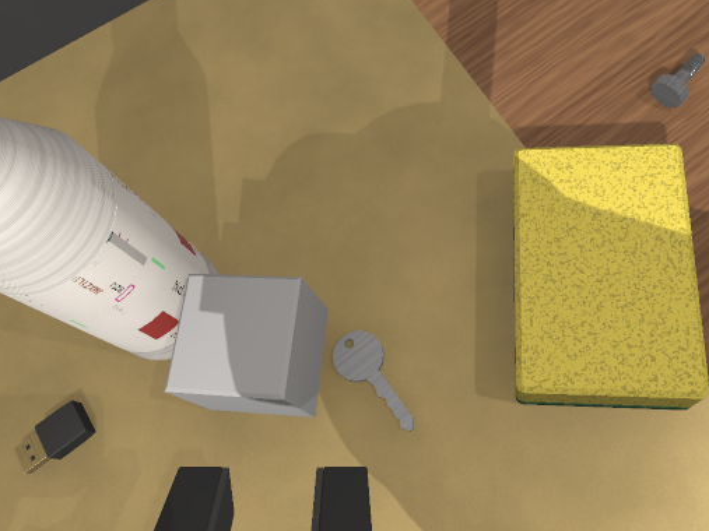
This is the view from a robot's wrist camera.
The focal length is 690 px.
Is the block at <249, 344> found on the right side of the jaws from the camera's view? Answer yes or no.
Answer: no
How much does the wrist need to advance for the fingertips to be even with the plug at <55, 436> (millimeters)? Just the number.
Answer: 123
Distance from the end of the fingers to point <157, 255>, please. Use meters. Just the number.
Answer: 0.139
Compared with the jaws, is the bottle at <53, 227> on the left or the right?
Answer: left
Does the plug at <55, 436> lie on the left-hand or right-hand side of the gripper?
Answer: left
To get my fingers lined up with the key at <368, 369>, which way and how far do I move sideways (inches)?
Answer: 0.7 right
